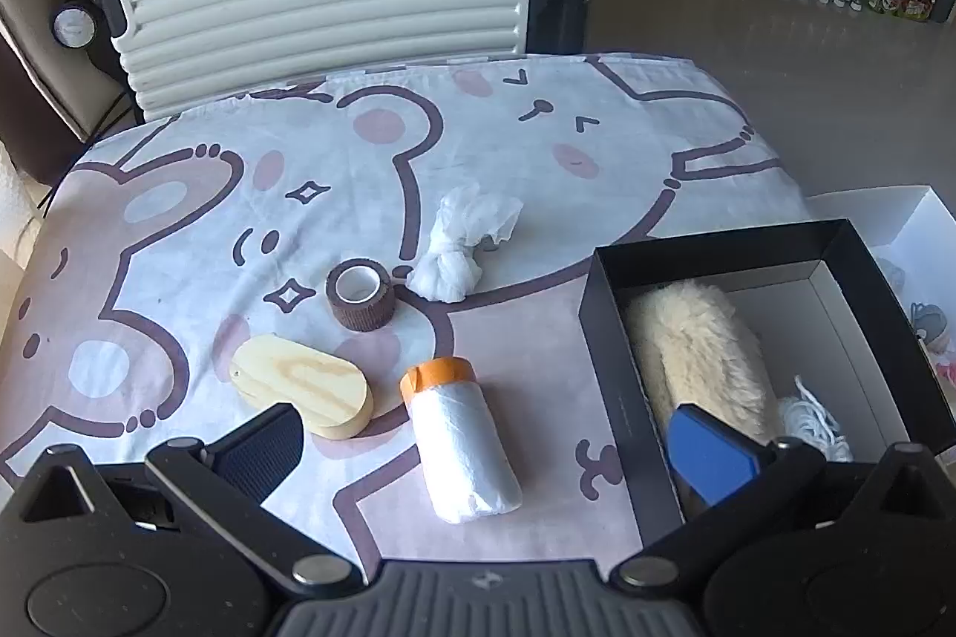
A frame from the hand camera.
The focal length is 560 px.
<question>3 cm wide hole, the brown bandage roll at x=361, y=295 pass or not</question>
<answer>no</answer>
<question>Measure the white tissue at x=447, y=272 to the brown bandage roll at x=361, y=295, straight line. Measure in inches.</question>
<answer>About 2.4 in, straight-line.</answer>
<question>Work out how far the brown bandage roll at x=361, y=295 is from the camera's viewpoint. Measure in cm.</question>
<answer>Close to 36.5 cm.</answer>
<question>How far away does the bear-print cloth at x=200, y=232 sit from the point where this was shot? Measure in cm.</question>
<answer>Maybe 41.4 cm.</answer>
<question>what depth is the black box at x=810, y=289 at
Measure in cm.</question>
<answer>Close to 38.1 cm.</answer>
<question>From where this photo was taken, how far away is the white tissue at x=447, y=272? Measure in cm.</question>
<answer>The camera is 35.6 cm from the white tissue at x=447, y=272.</answer>
